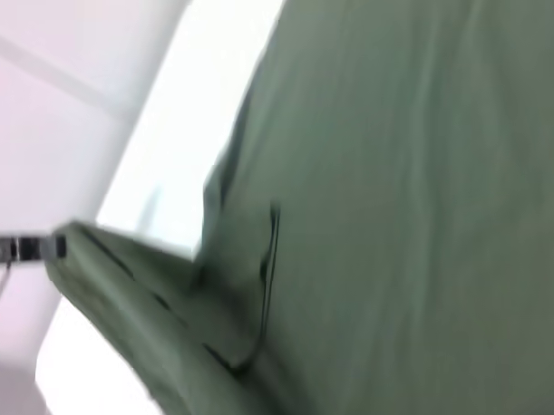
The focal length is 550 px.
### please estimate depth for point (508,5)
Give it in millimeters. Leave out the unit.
359

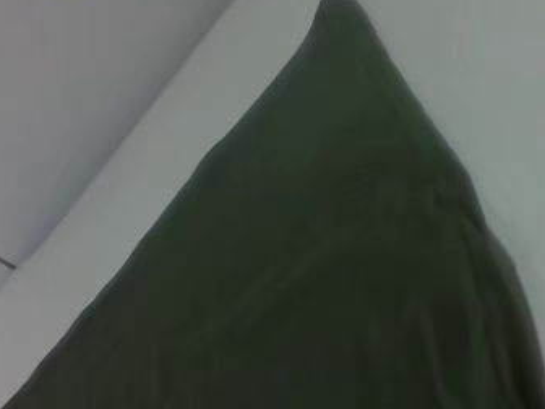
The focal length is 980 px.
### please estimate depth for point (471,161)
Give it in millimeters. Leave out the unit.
387

